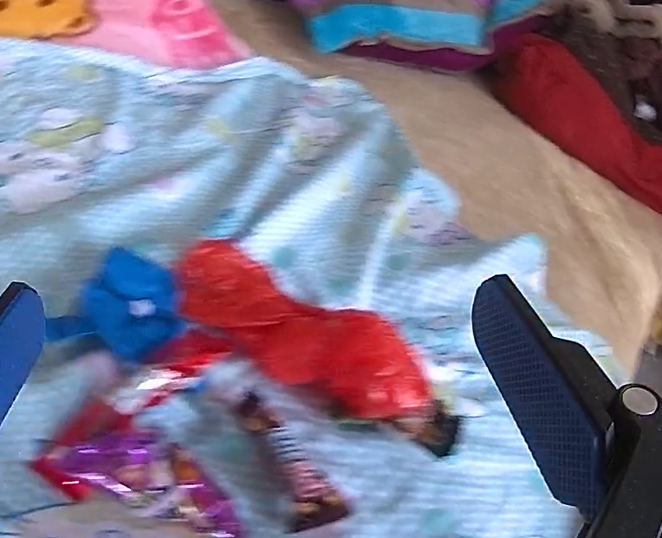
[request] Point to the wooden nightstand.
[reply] I can't see the wooden nightstand here.
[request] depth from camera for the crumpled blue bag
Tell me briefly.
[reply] The range from the camera to the crumpled blue bag is 264 millimetres.
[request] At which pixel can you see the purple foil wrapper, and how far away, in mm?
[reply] <157, 477>, 202 millimetres
